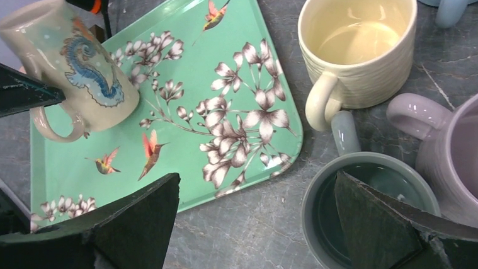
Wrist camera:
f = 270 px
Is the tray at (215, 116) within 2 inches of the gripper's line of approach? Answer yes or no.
no

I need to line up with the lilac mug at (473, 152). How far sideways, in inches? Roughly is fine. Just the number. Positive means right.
+7

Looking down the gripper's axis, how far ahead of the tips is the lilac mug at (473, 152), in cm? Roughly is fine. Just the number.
7

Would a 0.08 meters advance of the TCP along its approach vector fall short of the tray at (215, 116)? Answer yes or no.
yes

